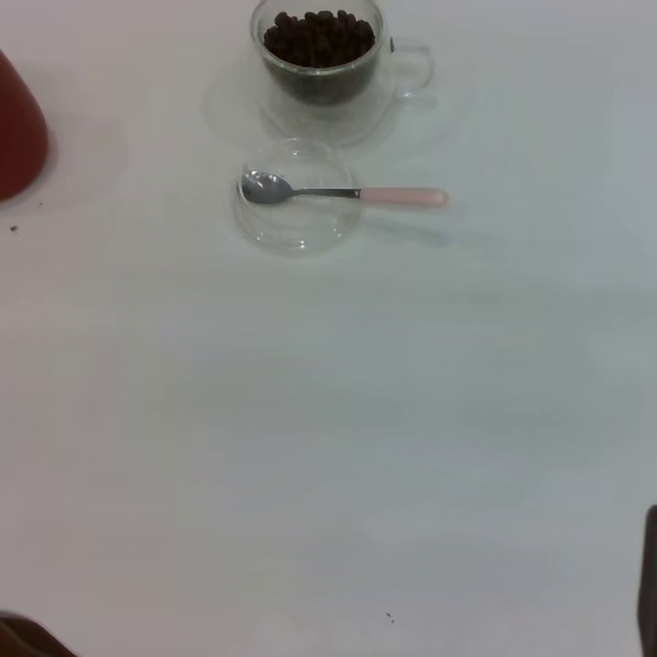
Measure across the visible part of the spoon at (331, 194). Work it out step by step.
Physical span ≈ 13.7 cm
Opposite edges: (240, 186), (445, 206)
Apparent span = sqrt((445 - 240)^2 + (206 - 186)^2) = 206 px
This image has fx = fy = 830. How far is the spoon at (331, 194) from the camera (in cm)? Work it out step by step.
Depth = focal length * physical span / apparent span = 830 * 13.7 / 206 = 55.2 cm
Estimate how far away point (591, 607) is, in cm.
44.4
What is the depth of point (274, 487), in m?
0.466
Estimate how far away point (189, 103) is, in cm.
58.8
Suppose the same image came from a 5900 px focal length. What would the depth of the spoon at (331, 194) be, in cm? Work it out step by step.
Depth = focal length * physical span / apparent span = 5900 * 13.7 / 206 = 392.4 cm
